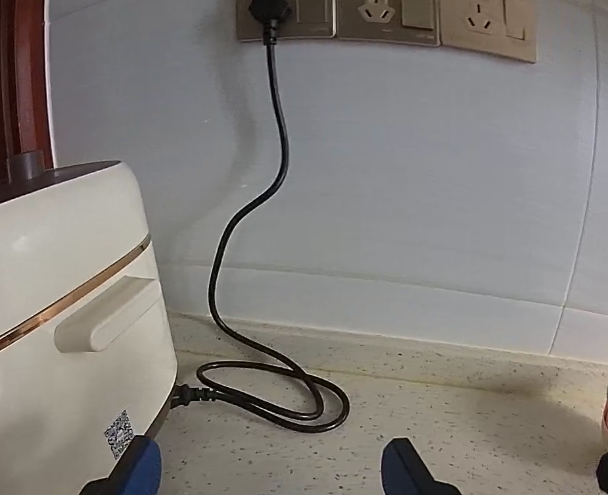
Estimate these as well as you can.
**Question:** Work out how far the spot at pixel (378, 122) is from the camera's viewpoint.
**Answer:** 33.6 centimeters.

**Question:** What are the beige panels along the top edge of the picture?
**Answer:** They are wall power outlets with switches.

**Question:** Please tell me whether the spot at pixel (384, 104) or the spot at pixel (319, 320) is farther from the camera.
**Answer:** The spot at pixel (319, 320).

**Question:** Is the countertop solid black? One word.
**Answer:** No

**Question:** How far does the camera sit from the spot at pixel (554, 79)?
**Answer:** 29.1 centimeters.

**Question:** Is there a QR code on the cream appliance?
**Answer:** Yes, near its bottom.

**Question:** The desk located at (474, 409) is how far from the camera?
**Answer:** 35.6 centimeters.

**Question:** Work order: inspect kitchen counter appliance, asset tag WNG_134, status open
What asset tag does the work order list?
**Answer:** WNG_134

